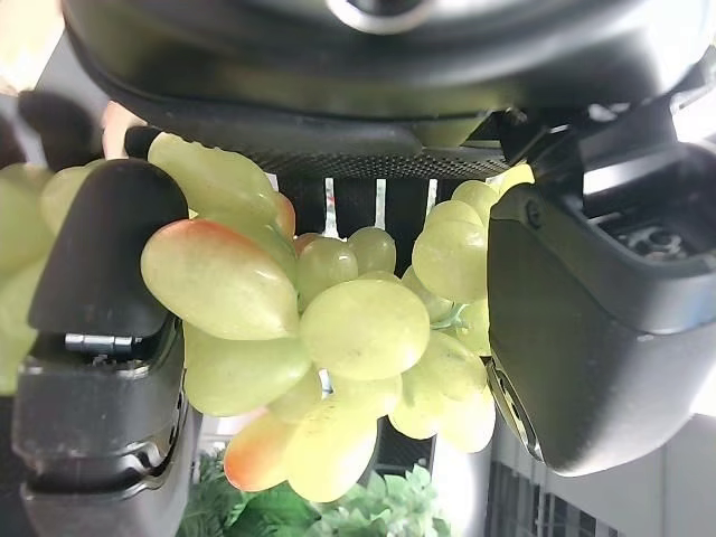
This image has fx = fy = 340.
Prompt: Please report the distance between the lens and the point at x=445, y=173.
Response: The point at x=445, y=173 appears at a camera distance of 9.1 cm.

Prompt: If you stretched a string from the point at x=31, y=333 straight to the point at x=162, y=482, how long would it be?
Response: Between the point at x=31, y=333 and the point at x=162, y=482, the distance is 4.2 cm.

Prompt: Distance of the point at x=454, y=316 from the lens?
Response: The point at x=454, y=316 appears at a camera distance of 10.3 cm.

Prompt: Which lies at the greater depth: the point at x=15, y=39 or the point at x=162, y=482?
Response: When the point at x=15, y=39 and the point at x=162, y=482 are compared by camera distance, the farther is the point at x=15, y=39.

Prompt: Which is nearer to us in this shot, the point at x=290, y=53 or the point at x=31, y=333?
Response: Between the point at x=290, y=53 and the point at x=31, y=333, the lens is nearest to the point at x=290, y=53.

